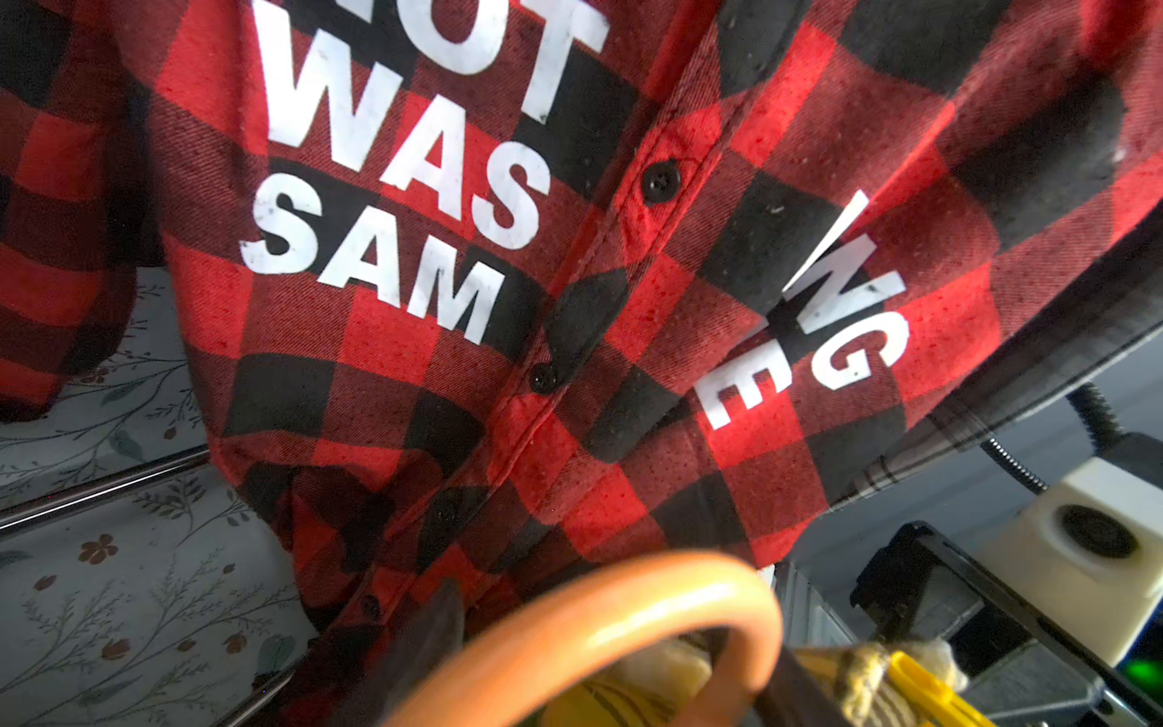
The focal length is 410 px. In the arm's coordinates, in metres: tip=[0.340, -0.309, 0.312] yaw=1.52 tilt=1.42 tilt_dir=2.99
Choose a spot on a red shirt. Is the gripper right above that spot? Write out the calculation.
Red shirt: at (591, 266)
Going straight down, the gripper lands: below the picture
Error right in the picture ≈ -0.013 m
Error up in the picture ≈ 0.098 m
Picture right, in the arm's axes = (cos(yaw), sin(yaw)) = (cos(1.52), sin(1.52)) = (0.051, 0.999)
Picture up, in the arm's axes = (-sin(yaw), cos(yaw)) = (-0.999, 0.051)
Move = error right · picture right + error up · picture up = -0.013 · (0.051, 0.999) + 0.098 · (-0.999, 0.051) = (-0.099, -0.008) m
Target = tip + move = (0.340, -0.309) + (-0.099, -0.008) = (0.241, -0.317) m
Length of the move = √((-0.099)² + (-0.008)²) = 0.099 m
Lined up (within 0.02 m)? 0.099 ≥ 0.02, so no
